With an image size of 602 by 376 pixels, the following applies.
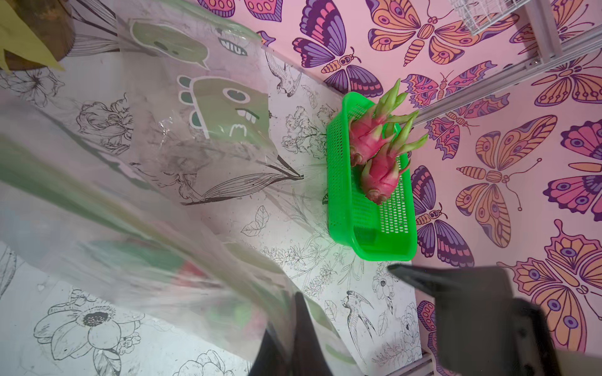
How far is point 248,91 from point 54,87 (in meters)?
0.26

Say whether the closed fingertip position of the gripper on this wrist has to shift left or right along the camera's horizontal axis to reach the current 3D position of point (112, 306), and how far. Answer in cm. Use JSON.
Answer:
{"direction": "left", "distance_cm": 22.6}

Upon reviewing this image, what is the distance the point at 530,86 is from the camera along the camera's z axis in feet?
1.84

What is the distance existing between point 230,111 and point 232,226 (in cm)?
18.3

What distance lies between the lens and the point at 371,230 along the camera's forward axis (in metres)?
0.59

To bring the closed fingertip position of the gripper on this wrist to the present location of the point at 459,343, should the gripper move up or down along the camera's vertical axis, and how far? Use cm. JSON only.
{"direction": "down", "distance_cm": 7.3}

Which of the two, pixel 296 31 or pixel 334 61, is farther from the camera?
pixel 334 61

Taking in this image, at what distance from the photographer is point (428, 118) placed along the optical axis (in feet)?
2.48

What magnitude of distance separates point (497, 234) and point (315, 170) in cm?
51.9

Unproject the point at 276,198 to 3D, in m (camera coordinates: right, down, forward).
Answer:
(-0.031, 0.028, 0.440)

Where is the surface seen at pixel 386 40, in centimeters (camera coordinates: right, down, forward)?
(23.9, -33.5, 52.6)

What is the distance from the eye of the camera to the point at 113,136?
30.4 centimetres

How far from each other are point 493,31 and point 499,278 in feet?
2.02

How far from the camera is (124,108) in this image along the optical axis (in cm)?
31.9

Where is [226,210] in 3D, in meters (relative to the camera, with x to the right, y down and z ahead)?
(-0.115, 0.044, 0.376)

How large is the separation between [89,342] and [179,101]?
295 millimetres

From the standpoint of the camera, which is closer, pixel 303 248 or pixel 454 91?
pixel 303 248

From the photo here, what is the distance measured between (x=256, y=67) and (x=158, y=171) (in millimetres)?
308

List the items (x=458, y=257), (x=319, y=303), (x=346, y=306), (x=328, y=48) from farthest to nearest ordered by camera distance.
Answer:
(x=458, y=257)
(x=328, y=48)
(x=346, y=306)
(x=319, y=303)

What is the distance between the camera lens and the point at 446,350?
178 mm

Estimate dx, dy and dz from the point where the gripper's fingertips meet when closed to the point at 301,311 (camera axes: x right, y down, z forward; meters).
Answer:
(0.004, -0.006, -0.016)

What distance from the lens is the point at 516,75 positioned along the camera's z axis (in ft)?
1.87

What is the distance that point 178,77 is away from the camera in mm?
300

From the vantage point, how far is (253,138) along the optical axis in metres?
0.33

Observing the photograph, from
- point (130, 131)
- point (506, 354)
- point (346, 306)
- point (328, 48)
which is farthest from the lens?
point (328, 48)

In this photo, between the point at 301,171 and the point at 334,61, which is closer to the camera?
the point at 301,171

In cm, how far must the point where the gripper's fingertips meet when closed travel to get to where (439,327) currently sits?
17.4
